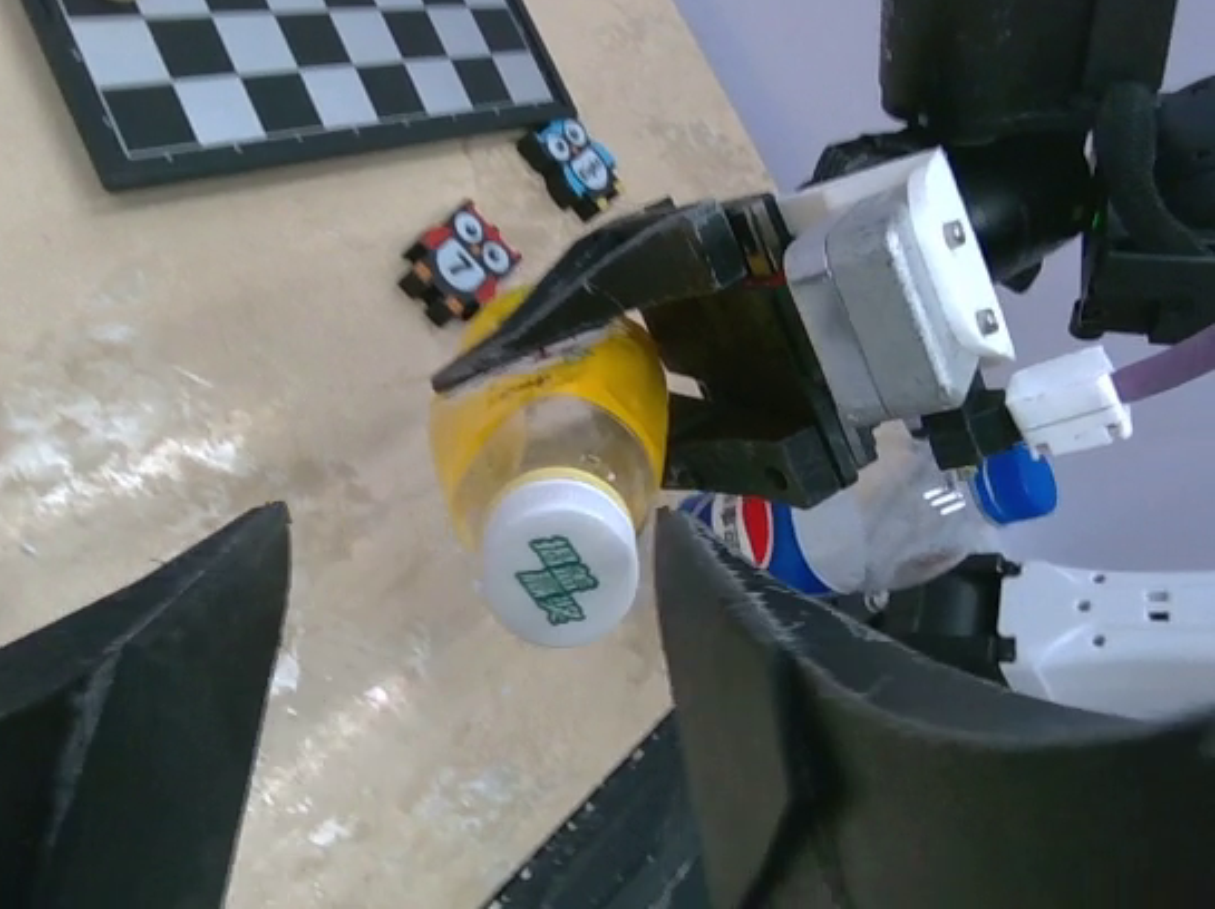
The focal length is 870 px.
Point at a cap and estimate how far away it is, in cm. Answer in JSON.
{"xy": [558, 535], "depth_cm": 16.6}
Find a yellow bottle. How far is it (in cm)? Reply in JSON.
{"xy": [549, 451], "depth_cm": 19.1}
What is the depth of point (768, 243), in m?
0.220
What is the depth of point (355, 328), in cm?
45.8
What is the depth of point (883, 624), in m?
0.471
